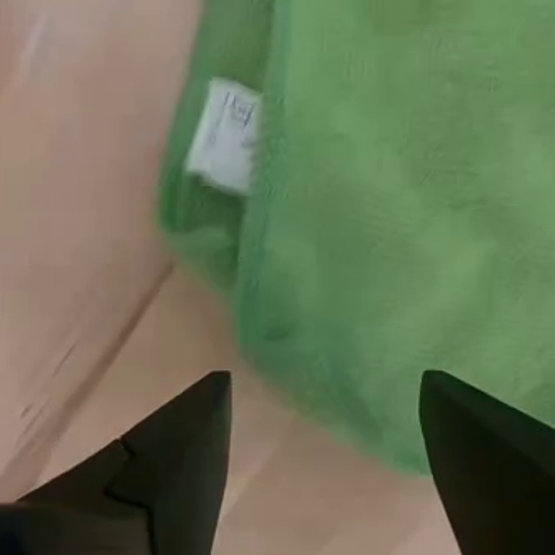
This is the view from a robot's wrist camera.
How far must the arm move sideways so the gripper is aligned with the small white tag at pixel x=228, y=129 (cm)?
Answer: 2.3cm left, roughly.
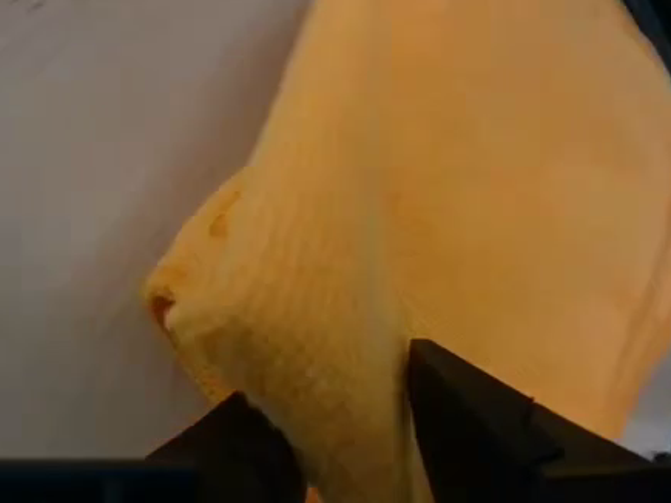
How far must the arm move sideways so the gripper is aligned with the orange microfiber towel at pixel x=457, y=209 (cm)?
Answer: 3.2cm right, roughly.
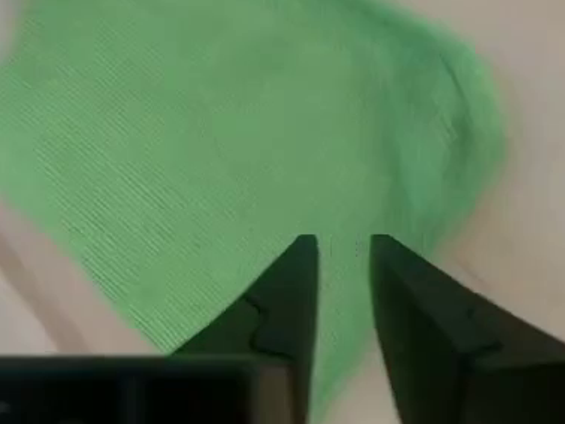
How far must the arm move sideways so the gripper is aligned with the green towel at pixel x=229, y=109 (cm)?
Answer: 4.1cm left, roughly.
